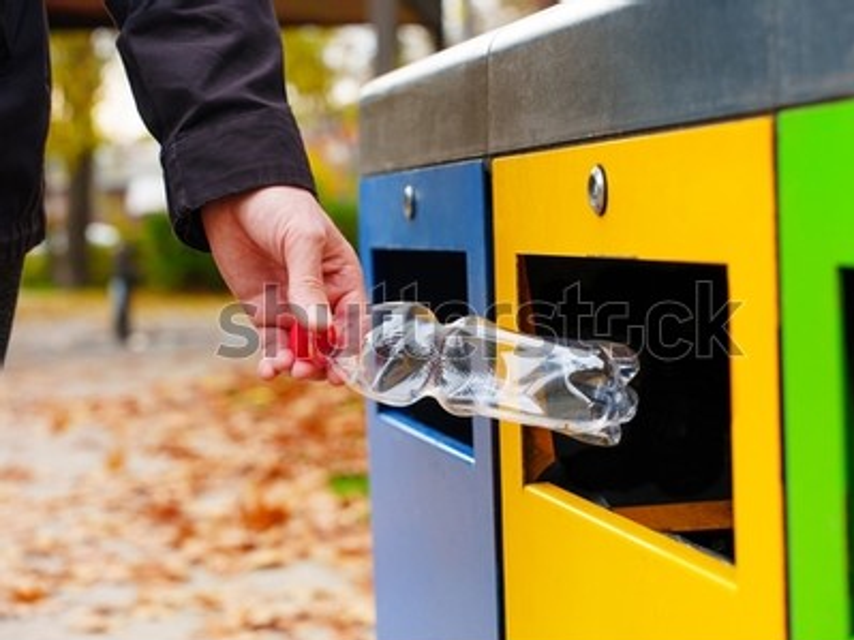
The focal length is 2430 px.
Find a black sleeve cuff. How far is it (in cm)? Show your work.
Position in the image: (232, 165)
Edge pixels: (168, 197), (298, 131)
Span in pixels = √((298 − 168)² + (197 − 131)²) = 146 px
Actual span ≈ 10.1 cm
Depth = focal length × actual span ÷ span in pixels = 2430 × 10.1 ÷ 146 = 168.1 cm
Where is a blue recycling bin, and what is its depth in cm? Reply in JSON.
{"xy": [424, 435], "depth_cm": 213.2}
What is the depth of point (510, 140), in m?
1.880
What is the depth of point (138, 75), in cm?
174.8
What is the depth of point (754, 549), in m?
1.532
